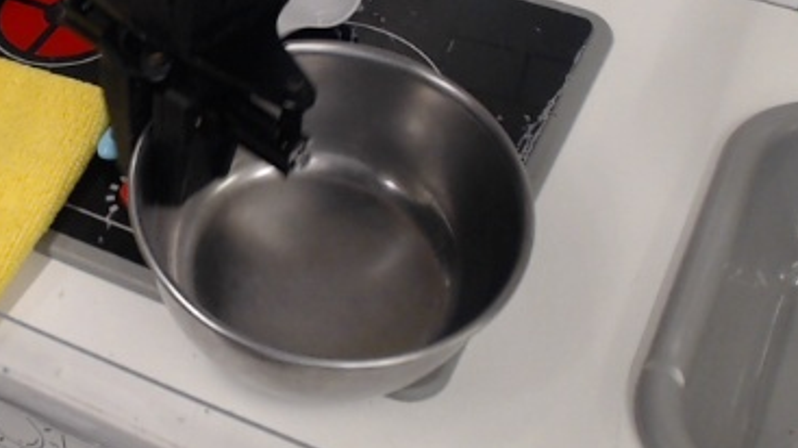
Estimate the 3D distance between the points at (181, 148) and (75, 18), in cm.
6.1
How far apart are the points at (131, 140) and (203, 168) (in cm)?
2.5
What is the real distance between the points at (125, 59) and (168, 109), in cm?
2.3
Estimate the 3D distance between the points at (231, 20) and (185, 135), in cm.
3.7
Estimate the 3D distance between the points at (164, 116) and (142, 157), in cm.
4.2
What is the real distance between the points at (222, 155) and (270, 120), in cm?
4.4
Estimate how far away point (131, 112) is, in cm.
41.6
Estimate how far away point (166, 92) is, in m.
0.391
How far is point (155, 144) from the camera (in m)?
0.436
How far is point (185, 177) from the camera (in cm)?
40.6
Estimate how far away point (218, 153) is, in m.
0.423
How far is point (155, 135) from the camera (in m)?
0.433
